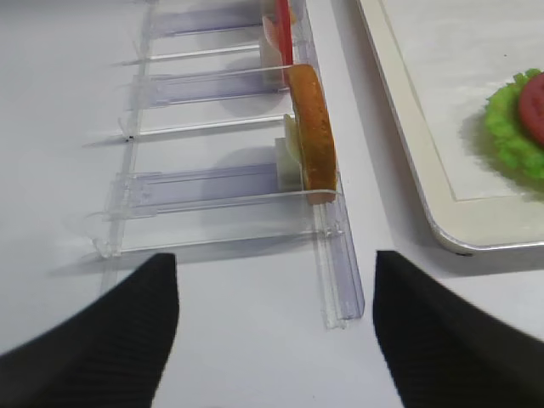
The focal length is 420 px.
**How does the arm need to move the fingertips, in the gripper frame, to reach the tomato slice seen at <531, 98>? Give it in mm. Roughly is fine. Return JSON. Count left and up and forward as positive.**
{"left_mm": -206, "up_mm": 13, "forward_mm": 230}

